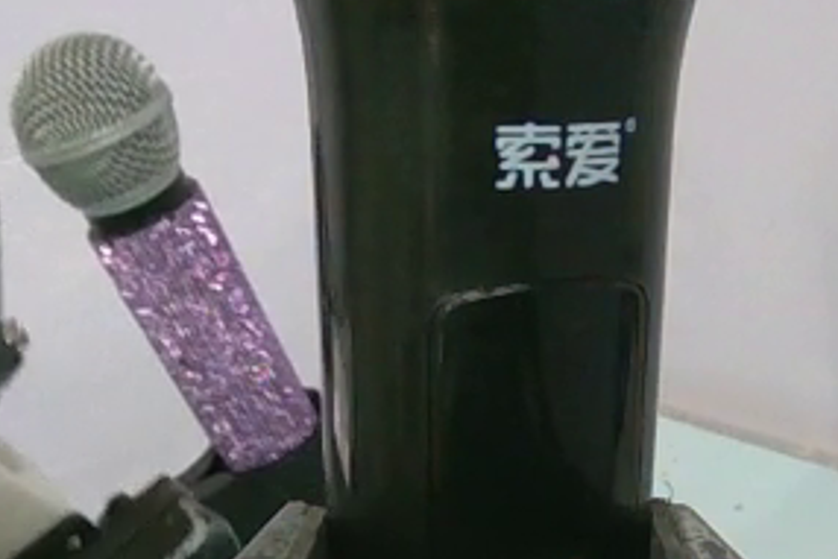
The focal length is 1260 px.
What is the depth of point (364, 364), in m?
0.119
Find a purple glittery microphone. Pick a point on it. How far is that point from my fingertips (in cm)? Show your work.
Where the fingertips would meet: pixel (492, 536), depth ≈ 14.9 cm
Purple glittery microphone: pixel (95, 109), depth ≈ 38.3 cm
Ahead = object depth - fingertip depth = 38.3 - 14.9 = 23.4 cm
Right of the fingertips ≈ -12.2 cm
Down from the fingertips ≈ -10.3 cm
Straight-line distance = √(ahead² + right² + down²) = √(23.4² + (-12.2)² + (-10.3)²) = 28.3 cm
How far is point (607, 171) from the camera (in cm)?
11.2
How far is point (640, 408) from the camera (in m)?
0.124
